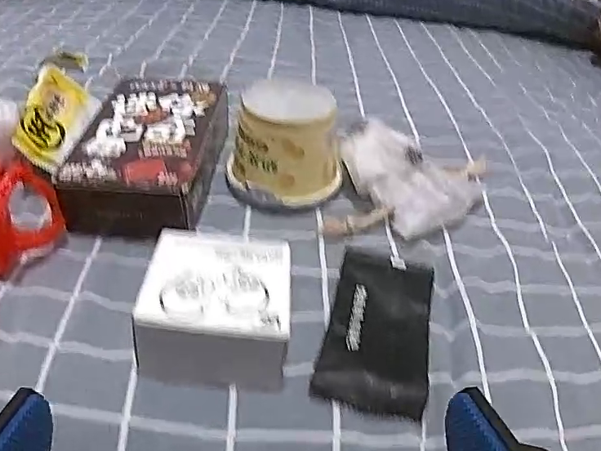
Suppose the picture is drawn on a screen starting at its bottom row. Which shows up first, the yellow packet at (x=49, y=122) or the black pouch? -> the black pouch
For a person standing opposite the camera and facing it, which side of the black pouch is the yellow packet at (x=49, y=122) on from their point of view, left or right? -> right
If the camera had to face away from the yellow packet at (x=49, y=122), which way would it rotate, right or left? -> right
